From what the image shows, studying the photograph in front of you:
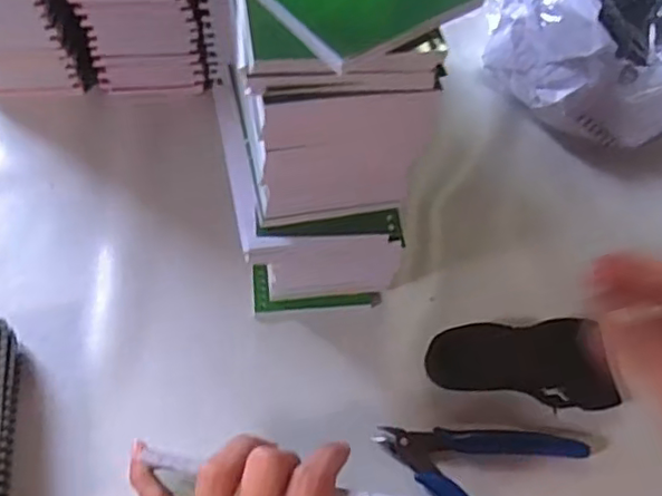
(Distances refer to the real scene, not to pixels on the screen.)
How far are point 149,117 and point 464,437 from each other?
35.3cm

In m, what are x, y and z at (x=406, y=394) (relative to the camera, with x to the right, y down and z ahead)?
(0.048, 0.091, 0.422)

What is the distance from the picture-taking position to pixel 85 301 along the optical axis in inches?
17.87

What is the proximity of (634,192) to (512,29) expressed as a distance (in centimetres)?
16.7

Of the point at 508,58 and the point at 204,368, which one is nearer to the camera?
the point at 204,368

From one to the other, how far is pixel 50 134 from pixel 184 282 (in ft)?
0.611

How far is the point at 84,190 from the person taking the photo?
1.664 ft

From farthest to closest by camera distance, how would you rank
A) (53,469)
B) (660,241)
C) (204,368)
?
1. (660,241)
2. (204,368)
3. (53,469)

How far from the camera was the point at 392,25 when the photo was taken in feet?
0.868

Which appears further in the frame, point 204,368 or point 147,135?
point 147,135

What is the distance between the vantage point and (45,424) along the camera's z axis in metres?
0.407

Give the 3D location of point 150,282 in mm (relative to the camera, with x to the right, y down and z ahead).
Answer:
(-126, 24, 466)

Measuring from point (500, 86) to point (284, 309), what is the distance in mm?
283

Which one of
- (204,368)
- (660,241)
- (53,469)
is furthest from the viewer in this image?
(660,241)

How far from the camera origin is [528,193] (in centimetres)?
53.0

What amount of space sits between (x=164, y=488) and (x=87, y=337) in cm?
13.9

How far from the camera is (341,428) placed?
407 mm

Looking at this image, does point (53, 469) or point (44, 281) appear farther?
point (44, 281)

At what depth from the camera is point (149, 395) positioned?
41.5 cm

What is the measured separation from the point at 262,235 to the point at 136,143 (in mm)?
230

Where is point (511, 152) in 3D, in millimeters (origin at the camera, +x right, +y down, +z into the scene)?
(150, -80, 548)

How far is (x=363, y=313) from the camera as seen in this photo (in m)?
0.454

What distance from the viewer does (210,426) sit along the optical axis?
0.405 meters
